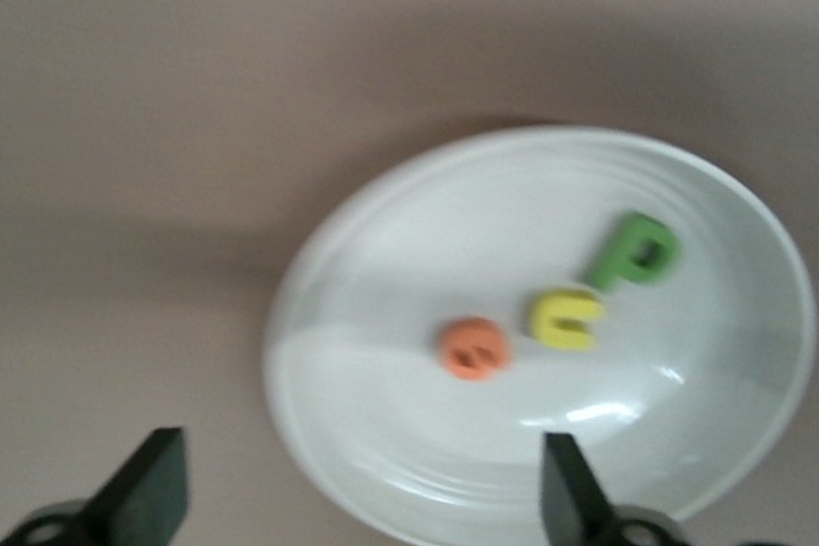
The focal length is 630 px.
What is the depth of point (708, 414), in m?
0.25
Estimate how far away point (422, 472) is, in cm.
27.4
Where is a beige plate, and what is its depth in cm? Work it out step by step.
Pixel: (424, 202)
Opposite edges: (273, 417), (804, 263)
Size in pixels = √((804 − 273)² + (417 − 263)²) = 553 px
Physical size ≈ 19.6 cm
Distance = focal length × physical size ÷ size in pixels = 630 × 19.6 ÷ 553 = 22.3 cm
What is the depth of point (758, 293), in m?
0.23
